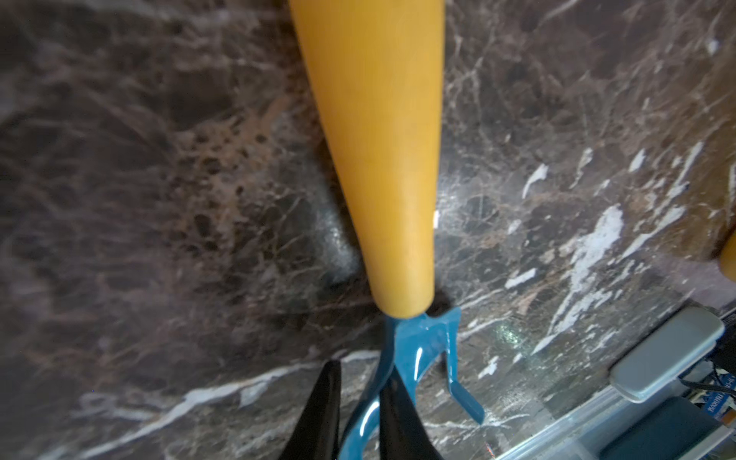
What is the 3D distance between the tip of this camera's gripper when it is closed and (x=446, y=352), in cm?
5.3

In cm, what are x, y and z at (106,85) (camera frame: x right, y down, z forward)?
(-4.5, -2.4, 4.6)

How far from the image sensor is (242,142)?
57 mm

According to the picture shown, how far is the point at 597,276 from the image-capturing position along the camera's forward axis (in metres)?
0.154

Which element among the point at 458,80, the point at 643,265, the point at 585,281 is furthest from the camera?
the point at 643,265

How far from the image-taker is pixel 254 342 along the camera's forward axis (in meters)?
0.085

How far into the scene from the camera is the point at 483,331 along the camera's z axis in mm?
135

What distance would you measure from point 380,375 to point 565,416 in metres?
0.362

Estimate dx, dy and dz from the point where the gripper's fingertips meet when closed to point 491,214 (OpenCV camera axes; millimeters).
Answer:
(49, -56, 0)

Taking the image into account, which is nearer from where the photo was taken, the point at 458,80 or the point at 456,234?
the point at 458,80

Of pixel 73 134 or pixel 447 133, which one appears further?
pixel 447 133

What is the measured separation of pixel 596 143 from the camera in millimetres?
98

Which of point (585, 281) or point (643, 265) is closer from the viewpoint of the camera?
point (585, 281)

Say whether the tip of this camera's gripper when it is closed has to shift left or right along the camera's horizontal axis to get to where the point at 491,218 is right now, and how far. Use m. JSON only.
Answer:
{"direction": "right", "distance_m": 0.049}

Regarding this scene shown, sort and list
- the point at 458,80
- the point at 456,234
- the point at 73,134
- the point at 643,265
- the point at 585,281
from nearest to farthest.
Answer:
the point at 73,134 → the point at 458,80 → the point at 456,234 → the point at 585,281 → the point at 643,265

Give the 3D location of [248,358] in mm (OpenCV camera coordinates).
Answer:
(-37, 41, 87)

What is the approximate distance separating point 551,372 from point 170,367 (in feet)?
0.852

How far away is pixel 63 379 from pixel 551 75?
0.517ft

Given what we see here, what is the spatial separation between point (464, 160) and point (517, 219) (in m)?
0.041

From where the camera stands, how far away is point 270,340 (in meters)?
0.087

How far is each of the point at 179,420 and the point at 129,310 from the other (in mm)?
49

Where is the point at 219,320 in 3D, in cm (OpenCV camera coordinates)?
(-4.1, 2.5, 7.6)

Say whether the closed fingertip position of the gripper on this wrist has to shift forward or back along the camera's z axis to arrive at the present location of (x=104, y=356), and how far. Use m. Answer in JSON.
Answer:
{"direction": "back", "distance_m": 0.026}

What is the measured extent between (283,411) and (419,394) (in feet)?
0.246

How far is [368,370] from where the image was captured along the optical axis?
0.373ft

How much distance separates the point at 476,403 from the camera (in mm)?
141

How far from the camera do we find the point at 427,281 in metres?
0.074
